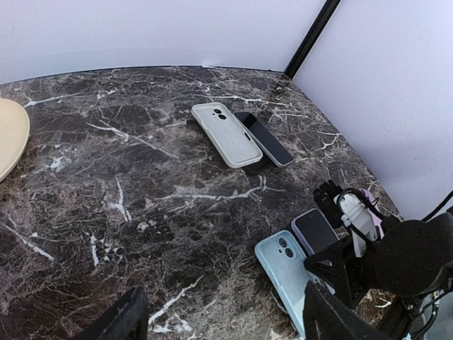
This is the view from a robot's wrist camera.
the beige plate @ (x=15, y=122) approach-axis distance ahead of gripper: 23.0 cm
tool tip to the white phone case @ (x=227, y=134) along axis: 35.9 cm
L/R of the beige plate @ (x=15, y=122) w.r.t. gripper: Left
